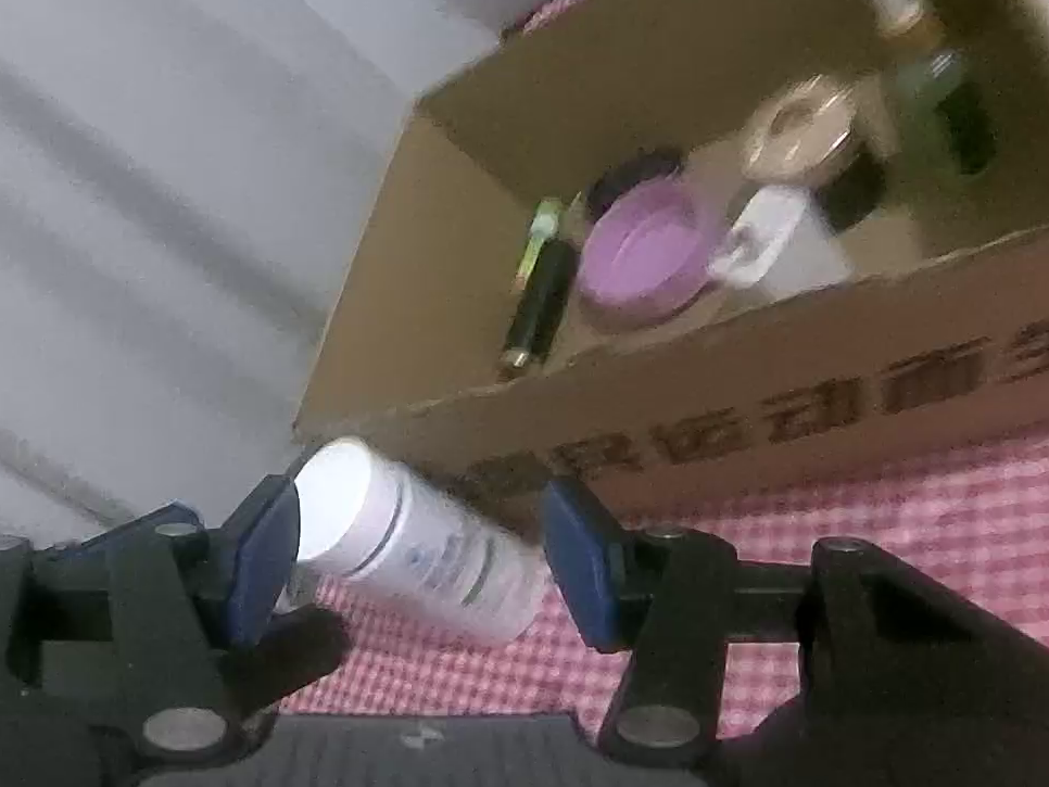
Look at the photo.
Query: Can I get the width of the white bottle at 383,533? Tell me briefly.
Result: About 4.7 cm.
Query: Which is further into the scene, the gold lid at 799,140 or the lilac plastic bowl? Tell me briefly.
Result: The more distant is the lilac plastic bowl.
